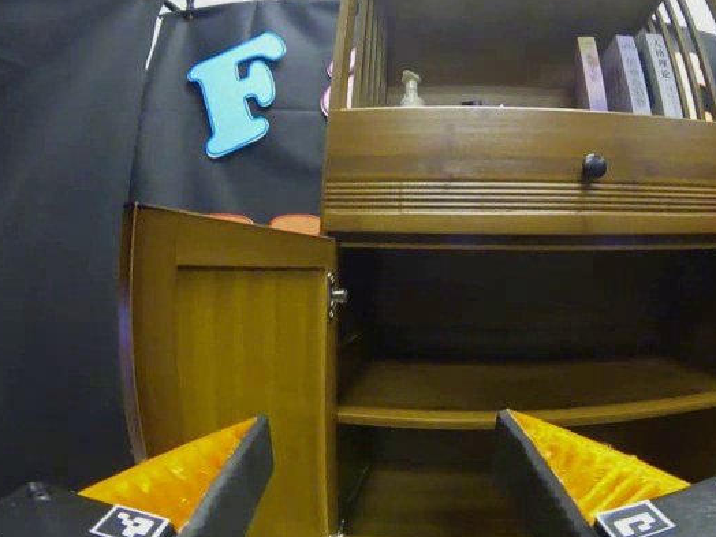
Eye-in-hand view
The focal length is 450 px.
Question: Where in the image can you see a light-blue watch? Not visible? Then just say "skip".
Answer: skip

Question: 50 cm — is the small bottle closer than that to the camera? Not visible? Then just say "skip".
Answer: No.

